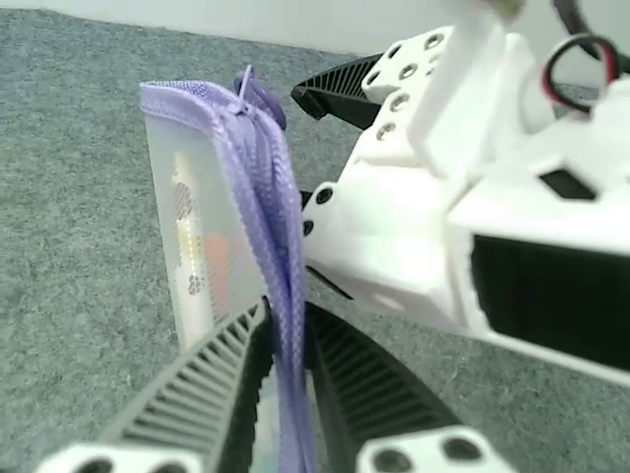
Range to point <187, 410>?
3.5 in
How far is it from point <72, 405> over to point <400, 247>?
10.4 in
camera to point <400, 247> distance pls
4.0 in
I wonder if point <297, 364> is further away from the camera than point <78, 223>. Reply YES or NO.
NO
